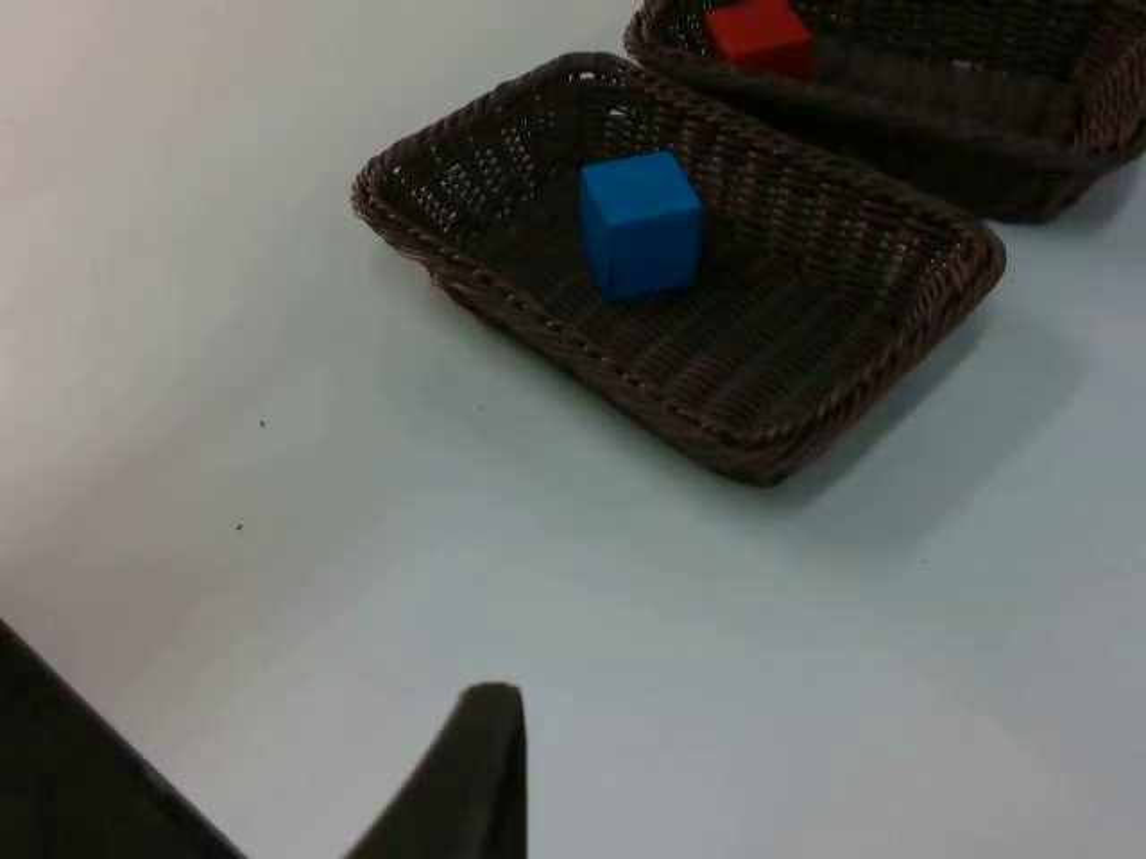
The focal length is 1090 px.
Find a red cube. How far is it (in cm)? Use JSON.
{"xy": [758, 34], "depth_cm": 63.3}
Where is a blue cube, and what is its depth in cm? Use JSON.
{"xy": [640, 222], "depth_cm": 53.3}
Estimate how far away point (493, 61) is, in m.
0.76
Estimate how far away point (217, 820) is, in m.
0.41
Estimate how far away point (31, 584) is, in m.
0.48
